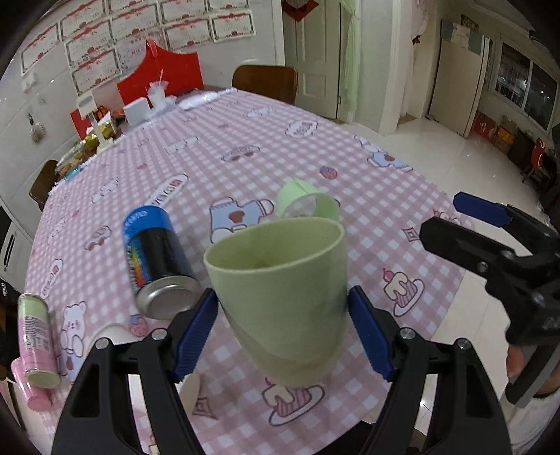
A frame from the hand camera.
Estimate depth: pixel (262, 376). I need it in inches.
Looks like 6.2in.

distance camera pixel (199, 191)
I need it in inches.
Around 12.2in.

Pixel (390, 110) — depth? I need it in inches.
Maybe 66.6in.

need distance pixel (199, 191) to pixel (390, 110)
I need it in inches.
Somewhere around 85.6in.

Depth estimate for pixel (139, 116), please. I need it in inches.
It's 24.1in away.

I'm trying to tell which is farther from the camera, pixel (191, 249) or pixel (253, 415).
That's pixel (191, 249).

